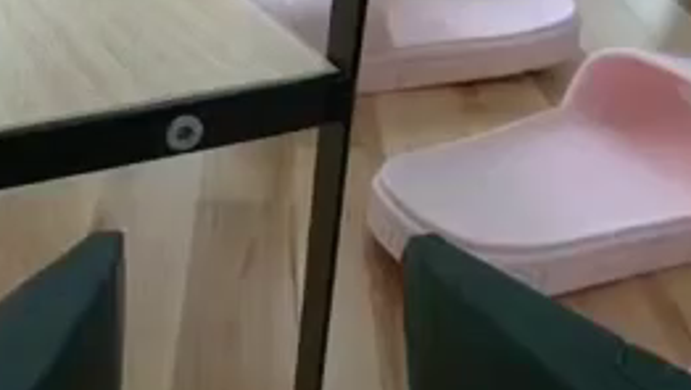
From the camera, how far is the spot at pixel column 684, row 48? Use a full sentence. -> The spot at pixel column 684, row 48 lies at roughly 564 millimeters from the camera.
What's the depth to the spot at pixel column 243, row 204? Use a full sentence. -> The depth of the spot at pixel column 243, row 204 is 387 millimeters.
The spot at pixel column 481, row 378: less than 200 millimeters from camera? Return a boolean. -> true
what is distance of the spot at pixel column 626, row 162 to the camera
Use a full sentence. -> Seen from the camera, the spot at pixel column 626, row 162 lies at a depth of 395 millimeters.
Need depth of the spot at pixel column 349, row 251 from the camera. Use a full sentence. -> The camera's distance to the spot at pixel column 349, row 251 comes out to 367 millimeters.
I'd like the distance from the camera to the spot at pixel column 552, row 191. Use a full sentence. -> Relative to the camera, the spot at pixel column 552, row 191 sits at a depth of 366 millimeters.
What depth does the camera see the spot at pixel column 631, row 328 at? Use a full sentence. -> The spot at pixel column 631, row 328 lies at roughly 345 millimeters from the camera.
